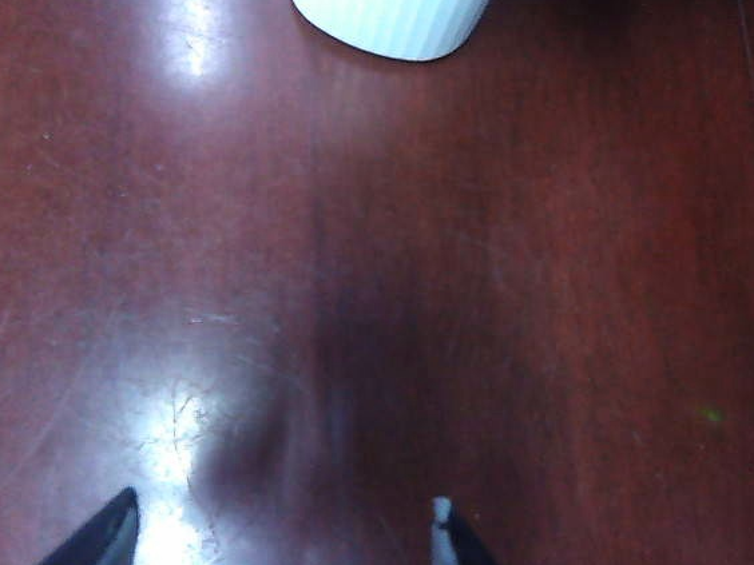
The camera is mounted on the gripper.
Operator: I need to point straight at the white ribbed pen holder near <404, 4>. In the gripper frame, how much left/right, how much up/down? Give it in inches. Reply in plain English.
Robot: Aligning the claw with the white ribbed pen holder near <404, 4> in the gripper's frame takes 1.2 inches right and 2.3 inches up.
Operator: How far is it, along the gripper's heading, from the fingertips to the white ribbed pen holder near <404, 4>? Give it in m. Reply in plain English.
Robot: Measured along the approach axis, the fingertips are short of the white ribbed pen holder near <404, 4> by 0.177 meters.
